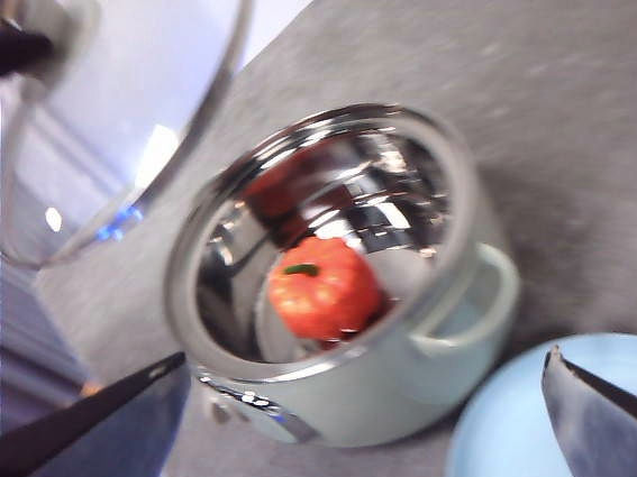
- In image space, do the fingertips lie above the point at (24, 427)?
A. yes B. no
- A
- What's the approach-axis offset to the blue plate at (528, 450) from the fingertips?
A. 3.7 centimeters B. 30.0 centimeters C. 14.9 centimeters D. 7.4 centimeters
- C
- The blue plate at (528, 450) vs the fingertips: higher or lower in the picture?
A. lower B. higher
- A
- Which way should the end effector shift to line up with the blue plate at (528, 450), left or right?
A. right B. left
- A
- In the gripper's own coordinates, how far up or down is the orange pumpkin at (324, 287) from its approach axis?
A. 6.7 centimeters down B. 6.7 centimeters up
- A
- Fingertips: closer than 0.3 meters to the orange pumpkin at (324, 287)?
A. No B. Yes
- B
